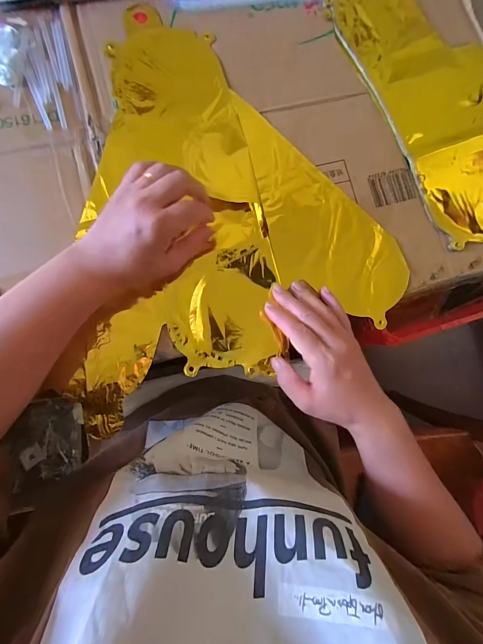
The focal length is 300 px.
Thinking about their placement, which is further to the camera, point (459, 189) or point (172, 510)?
point (459, 189)

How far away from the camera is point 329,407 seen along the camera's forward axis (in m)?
0.278

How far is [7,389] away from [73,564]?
0.138 m

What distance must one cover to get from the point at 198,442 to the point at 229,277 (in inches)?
7.01

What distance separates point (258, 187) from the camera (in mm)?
333

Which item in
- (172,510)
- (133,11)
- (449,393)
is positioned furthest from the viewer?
(449,393)

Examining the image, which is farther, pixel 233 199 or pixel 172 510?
pixel 233 199

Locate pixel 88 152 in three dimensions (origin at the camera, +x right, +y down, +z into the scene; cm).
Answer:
(-16.7, -18.5, 32.2)

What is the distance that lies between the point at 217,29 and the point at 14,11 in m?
0.229

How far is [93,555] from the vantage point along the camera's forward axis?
0.179 metres

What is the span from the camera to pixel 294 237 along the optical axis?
1.109ft

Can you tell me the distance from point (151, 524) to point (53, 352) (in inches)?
6.39

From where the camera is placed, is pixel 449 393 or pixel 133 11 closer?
pixel 133 11

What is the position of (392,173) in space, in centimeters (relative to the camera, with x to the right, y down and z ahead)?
(18.2, -18.0, 35.5)

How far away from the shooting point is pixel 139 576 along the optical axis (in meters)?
0.168

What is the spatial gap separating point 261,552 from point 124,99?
0.446m

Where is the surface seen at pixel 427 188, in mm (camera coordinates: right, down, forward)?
(223, -161, 354)

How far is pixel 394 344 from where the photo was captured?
1.969 ft

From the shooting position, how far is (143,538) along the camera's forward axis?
187 millimetres

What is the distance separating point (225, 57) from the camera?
0.353 m

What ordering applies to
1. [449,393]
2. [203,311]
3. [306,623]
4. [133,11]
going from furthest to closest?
[449,393] > [133,11] > [203,311] > [306,623]

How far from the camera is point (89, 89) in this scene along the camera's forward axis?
0.331 meters

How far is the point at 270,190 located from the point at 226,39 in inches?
7.88
